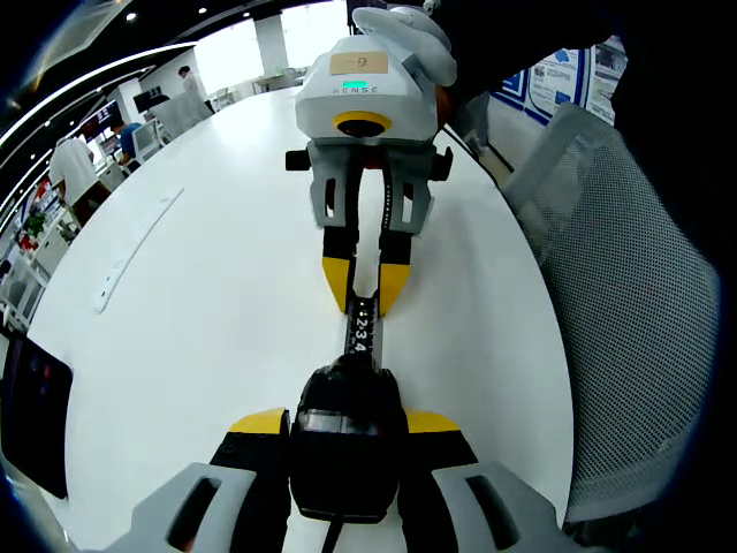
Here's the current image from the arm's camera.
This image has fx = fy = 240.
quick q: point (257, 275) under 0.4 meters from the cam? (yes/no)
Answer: Yes.
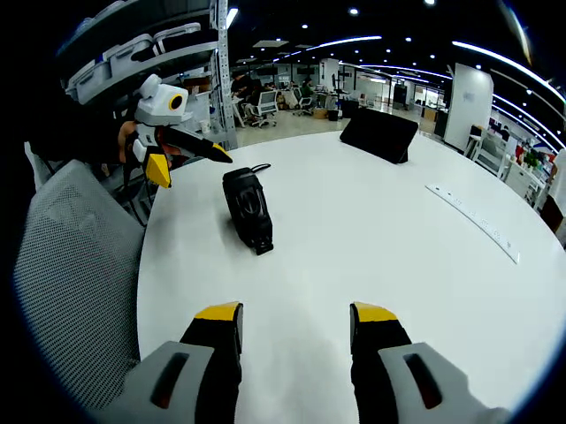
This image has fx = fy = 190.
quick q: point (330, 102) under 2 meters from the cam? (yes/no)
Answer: No.
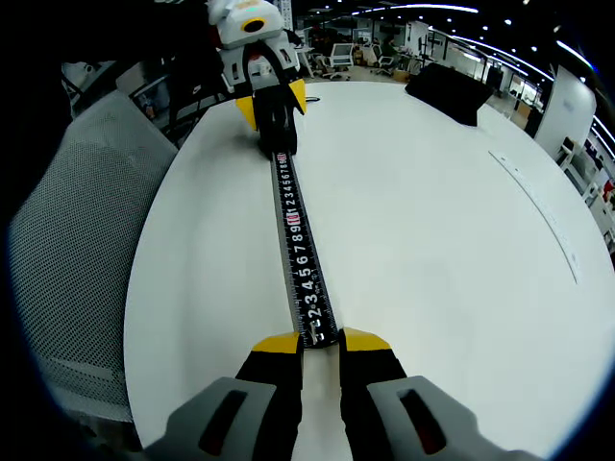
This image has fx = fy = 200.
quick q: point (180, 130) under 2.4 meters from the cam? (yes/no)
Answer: Yes.
